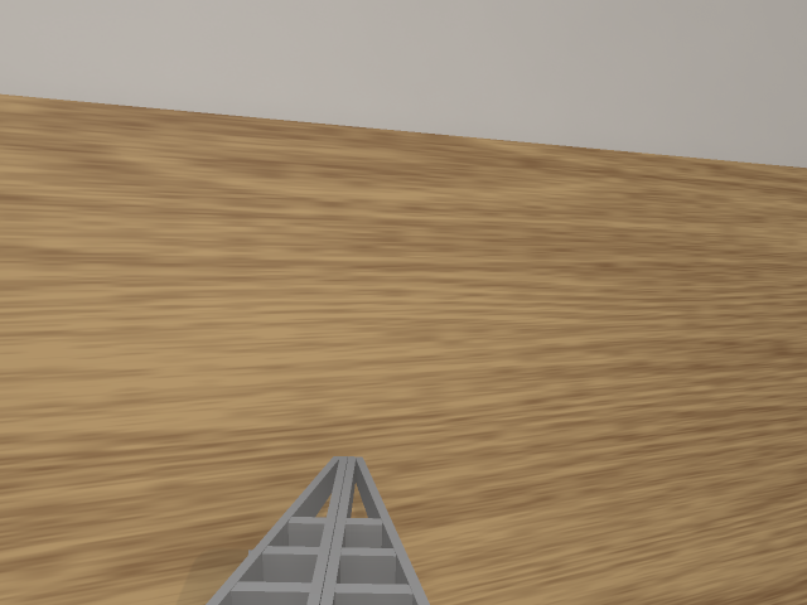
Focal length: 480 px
Query: In this wrist-cam shot, is pixel (615, 567) on the left or the right side of the fingers?
Result: Right.
Query: Where does pixel (114, 18) sit, left or right, with respect to the gripper?
Result: Left.
Query: how far is pixel (185, 187) off the gripper line vertically in the hand cam
Result: 0.068 metres up.
Query: Which direction, left or right, aligns the end effector with pixel (185, 187)?
Result: Left.
